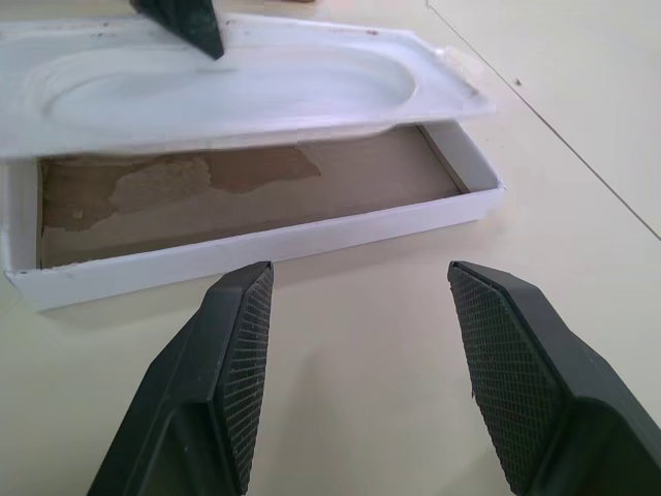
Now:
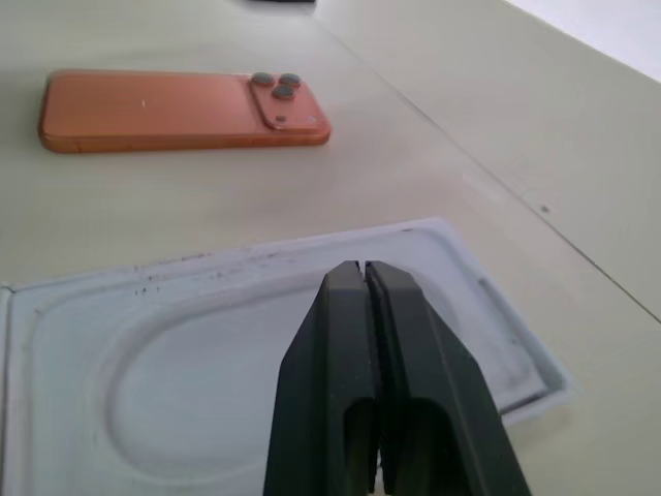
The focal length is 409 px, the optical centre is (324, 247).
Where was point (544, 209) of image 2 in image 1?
[518, 82]
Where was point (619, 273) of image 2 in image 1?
[574, 147]
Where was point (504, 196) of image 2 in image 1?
[481, 72]
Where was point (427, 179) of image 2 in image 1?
hidden
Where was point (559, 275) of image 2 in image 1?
[518, 140]
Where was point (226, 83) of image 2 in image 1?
out of view
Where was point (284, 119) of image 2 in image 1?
out of view
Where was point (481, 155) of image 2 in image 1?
[467, 35]
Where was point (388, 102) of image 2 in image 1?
out of view
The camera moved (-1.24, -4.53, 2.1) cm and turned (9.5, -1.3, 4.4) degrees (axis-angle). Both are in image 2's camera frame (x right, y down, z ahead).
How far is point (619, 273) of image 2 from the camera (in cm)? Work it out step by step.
Same point in image 1: (574, 147)
Lens distortion: small
Corrected for the turn = (574, 147) rotated by (-9.5, 1.3, -4.4) degrees = (573, 197)
Shift in y = 197 - 273 = -76 px
Pixels from centre = 197 - 247 = -50 px
Depth = (focal length * move down - pixels from centre * move ahead) / shift = (409 * (-4.53) - (-50) * 2.1) / (-76) = (-1852.77 - (-105)) / (-76) = -1747.77 / (-76) = 23.0 cm
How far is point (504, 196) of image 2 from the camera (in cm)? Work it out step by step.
Same point in image 1: (481, 72)
Lens distortion: small
Corrected for the turn = (481, 72) rotated by (-9.5, 1.3, -4.4) degrees = (472, 135)
Shift in y = 135 - 196 = -61 px
Pixels from centre = 135 - 247 = -112 px
Depth = (focal length * move down - pixels from centre * move ahead) / shift = (409 * (-4.53) - (-112) * 2.1) / (-61) = (-1852.77 - (-235.2)) / (-61) = -1617.57 / (-61) = 26.5 cm
